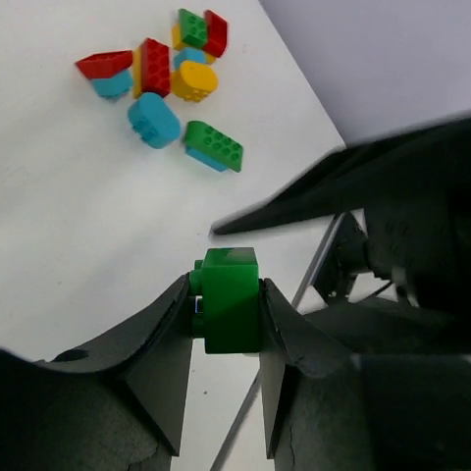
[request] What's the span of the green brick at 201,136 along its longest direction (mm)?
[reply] 84
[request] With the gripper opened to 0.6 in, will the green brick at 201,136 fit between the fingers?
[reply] no
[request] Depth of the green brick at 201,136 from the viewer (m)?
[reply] 0.491
